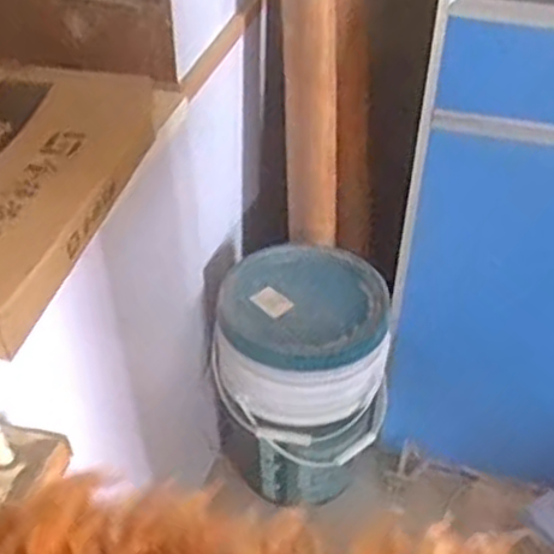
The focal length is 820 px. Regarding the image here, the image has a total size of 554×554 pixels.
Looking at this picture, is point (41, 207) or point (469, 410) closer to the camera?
point (41, 207)

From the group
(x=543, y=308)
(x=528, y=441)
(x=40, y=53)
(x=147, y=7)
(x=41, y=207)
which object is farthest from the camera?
(x=528, y=441)

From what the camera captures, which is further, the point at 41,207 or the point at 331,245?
the point at 331,245

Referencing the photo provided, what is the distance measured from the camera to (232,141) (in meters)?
1.593

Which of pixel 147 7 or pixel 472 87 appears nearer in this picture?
pixel 147 7

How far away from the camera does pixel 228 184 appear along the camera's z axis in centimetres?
163.7

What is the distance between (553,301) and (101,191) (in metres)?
1.146

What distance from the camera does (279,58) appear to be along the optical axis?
60.38 inches

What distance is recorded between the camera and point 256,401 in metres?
1.433

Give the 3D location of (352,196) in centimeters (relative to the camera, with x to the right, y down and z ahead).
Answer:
(15.5, -16.0, 169.1)

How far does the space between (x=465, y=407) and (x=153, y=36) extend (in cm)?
123.2

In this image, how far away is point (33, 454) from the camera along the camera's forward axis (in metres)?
0.819

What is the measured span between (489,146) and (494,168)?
0.214ft

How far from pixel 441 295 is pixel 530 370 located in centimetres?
29.5

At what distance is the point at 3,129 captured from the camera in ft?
3.459

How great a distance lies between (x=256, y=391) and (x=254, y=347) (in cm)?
8.9

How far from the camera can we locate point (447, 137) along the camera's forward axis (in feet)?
5.086

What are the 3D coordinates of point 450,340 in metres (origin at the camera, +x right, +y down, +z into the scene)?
(0.414, 0.153, 1.941)

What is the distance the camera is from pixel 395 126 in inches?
85.10

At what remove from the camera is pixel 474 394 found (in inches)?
78.86

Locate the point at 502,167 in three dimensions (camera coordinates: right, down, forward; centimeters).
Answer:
(42.7, -20.3, 156.6)

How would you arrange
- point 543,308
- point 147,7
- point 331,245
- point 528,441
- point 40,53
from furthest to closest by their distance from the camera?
point 528,441, point 543,308, point 331,245, point 40,53, point 147,7

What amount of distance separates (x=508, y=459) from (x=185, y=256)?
0.986 metres
